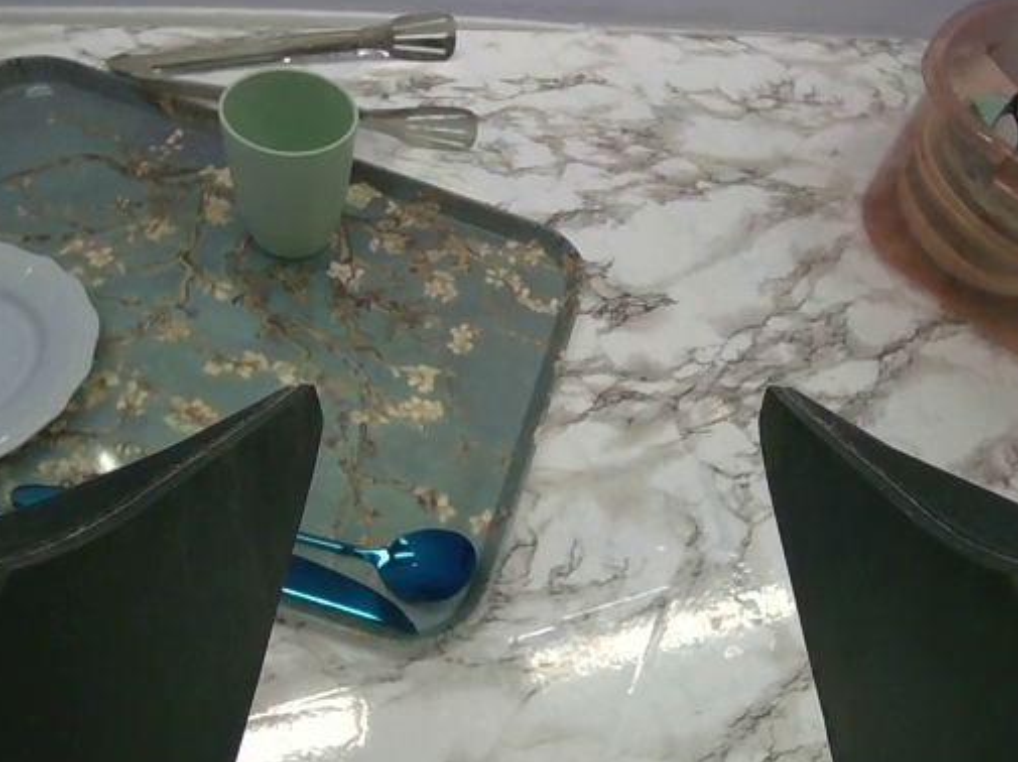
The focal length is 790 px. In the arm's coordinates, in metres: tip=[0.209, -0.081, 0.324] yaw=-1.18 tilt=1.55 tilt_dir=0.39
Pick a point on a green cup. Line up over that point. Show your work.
Green cup: at (291, 123)
Going straight down, the gripper lands at: (416, 727)
Error right in the picture ≈ -0.124 m
Error up in the picture ≈ 0.322 m
Picture right, in the arm's axes = (cos(yaw), sin(yaw)) = (cos(-1.18), sin(-1.18)) = (0.381, -0.925)
Picture up, in the arm's axes = (-sin(yaw), cos(yaw)) = (0.925, 0.381)
Move = error right × picture right + error up × picture up = -0.124 × (0.381, -0.925) + 0.322 × (0.925, 0.381) = (0.251, 0.237) m
New position = tip + move = (0.209, -0.081) + (0.251, 0.237) = (0.460, 0.156) m
Length of the move = √(0.251² + 0.237²) = 0.345 m
Already lined up (within 0.02 m)? 0.345 ≥ 0.02, so no
